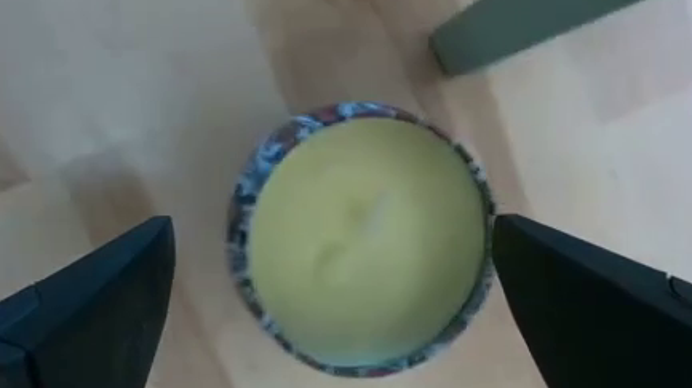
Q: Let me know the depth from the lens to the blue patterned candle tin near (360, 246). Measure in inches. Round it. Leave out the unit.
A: 5
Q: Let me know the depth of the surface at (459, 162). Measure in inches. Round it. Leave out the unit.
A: 5
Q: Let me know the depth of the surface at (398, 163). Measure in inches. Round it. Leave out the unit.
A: 5
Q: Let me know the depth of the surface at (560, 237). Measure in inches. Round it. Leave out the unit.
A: 4
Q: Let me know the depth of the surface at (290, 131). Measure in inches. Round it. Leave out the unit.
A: 4
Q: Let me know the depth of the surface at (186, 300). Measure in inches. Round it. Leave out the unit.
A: 5
